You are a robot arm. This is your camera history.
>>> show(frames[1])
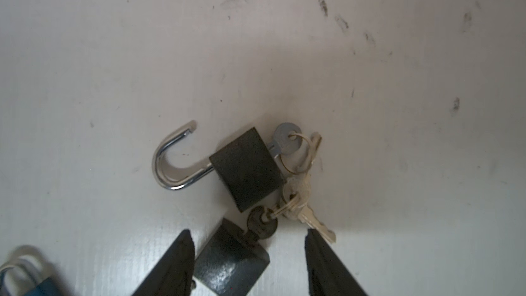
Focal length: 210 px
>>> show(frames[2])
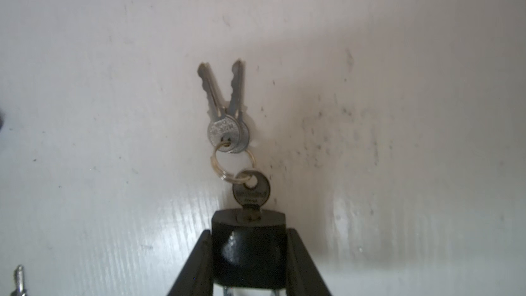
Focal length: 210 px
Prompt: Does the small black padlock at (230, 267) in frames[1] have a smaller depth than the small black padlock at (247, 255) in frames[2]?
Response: no

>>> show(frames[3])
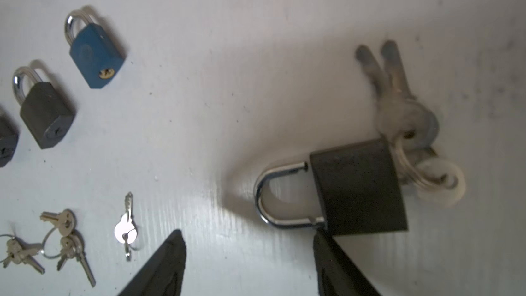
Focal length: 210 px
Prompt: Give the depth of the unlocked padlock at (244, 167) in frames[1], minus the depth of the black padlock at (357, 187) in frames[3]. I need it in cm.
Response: 2.5

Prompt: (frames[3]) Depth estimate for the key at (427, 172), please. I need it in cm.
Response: 8.1

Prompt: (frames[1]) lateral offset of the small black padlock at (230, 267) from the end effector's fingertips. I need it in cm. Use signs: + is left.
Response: 0.9

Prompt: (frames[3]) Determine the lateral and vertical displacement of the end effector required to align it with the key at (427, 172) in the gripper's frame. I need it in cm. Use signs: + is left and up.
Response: -6.9, 3.4

